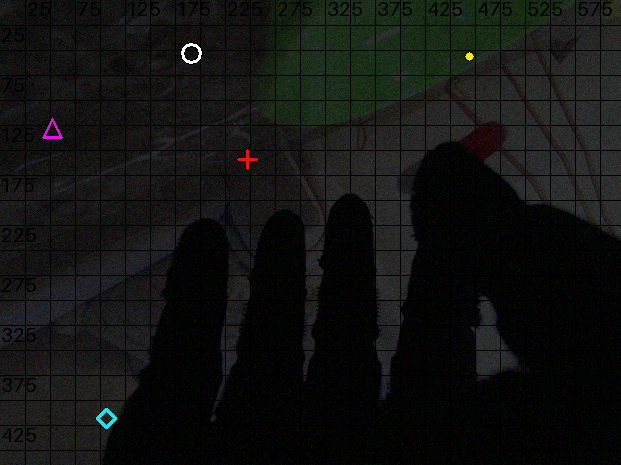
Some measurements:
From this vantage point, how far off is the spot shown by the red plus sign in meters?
0.402
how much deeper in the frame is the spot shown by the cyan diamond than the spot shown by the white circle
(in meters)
0.209
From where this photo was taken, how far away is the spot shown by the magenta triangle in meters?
0.177
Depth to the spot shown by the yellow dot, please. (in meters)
0.173
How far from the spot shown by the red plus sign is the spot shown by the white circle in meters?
0.240
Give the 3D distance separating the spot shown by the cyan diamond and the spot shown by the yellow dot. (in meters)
0.450
